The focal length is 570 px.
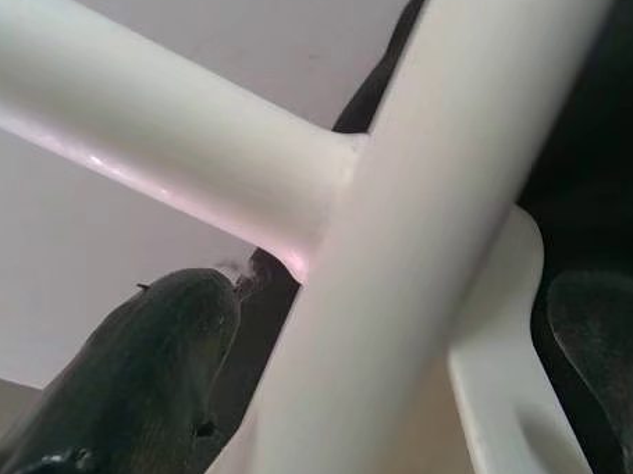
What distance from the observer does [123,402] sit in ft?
0.209

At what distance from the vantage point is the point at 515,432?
0.113m

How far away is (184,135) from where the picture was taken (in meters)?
0.131

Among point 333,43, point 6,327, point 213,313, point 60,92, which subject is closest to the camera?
point 213,313

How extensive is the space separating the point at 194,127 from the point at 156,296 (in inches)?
1.76

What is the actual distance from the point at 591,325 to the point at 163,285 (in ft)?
0.273

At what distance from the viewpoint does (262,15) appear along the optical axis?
29.8 cm

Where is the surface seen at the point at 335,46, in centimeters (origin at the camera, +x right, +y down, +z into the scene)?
(1.1, -10.3, 30.4)

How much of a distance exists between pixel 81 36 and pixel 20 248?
29.4 cm

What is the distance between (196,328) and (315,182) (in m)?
0.058

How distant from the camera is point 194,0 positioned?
29.5cm

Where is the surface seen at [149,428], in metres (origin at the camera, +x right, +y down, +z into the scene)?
(-0.021, 0.024, 0.071)

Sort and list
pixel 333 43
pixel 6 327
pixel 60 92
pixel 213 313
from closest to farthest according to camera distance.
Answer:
1. pixel 213 313
2. pixel 60 92
3. pixel 333 43
4. pixel 6 327

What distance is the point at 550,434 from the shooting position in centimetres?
11.1

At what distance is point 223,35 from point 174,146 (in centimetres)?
19.5

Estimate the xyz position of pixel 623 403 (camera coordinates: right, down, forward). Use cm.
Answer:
(4.5, 2.4, 7.9)

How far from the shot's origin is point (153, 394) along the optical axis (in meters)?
0.069

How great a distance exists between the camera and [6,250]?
0.386 meters

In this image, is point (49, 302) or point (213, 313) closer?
point (213, 313)

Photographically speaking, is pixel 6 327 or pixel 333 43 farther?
pixel 6 327

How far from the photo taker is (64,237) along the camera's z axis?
0.378 m

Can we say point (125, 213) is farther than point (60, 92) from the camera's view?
Yes
